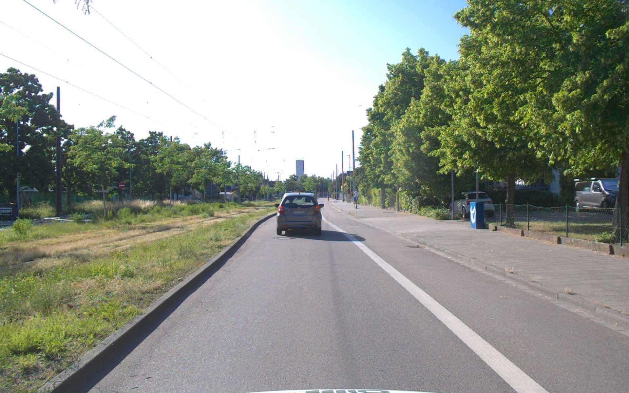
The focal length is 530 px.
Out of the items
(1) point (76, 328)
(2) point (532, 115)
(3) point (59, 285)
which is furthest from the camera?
(2) point (532, 115)

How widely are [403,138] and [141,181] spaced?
177ft

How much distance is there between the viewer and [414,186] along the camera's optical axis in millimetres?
34988

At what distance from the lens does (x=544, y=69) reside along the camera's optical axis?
13.4 meters

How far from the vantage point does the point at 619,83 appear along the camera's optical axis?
38.9 ft

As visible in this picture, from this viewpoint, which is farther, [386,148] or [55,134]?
[55,134]

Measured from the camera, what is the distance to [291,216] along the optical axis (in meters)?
18.5

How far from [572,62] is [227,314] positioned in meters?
9.38

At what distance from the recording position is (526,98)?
12.5 m

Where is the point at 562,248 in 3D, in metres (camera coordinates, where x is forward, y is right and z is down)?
(12.84, 5.90, 1.26)

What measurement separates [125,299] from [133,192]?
70.6 metres

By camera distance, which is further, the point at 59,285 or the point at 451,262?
the point at 451,262

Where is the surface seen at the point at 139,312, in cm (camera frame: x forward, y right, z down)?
(613, -209, 132)

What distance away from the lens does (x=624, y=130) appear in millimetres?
10821

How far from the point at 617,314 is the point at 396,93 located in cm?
3141

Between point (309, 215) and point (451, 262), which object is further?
point (309, 215)

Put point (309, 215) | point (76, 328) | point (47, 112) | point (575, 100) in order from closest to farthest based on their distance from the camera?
point (76, 328)
point (575, 100)
point (309, 215)
point (47, 112)

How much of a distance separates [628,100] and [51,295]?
36.0ft

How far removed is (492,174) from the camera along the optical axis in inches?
849

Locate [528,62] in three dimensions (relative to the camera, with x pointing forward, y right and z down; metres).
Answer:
(12.53, 4.94, -2.95)

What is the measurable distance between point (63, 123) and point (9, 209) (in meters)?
9.62

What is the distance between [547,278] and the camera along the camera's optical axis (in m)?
8.86

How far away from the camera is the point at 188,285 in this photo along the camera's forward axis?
813 cm
